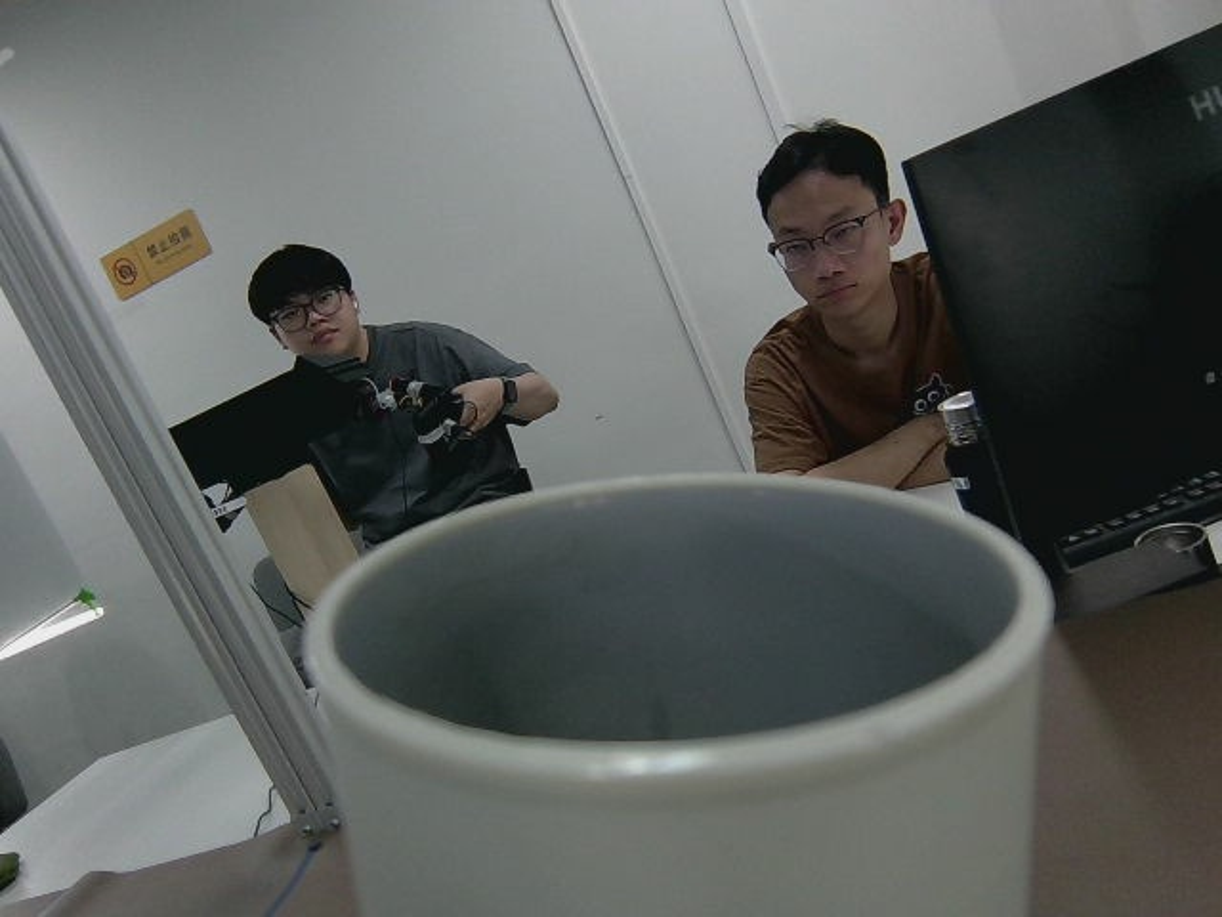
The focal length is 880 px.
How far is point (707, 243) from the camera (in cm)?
248.5
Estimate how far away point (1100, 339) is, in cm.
65.9
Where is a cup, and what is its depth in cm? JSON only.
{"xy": [711, 696], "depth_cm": 14.0}
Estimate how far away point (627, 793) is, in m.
0.070
